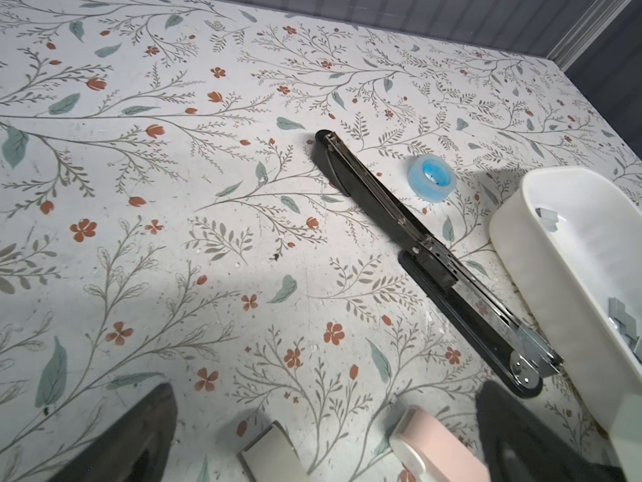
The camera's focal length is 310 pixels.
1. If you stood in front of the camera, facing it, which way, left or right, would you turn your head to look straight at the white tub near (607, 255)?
Left
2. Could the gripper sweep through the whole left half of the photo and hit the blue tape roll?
No
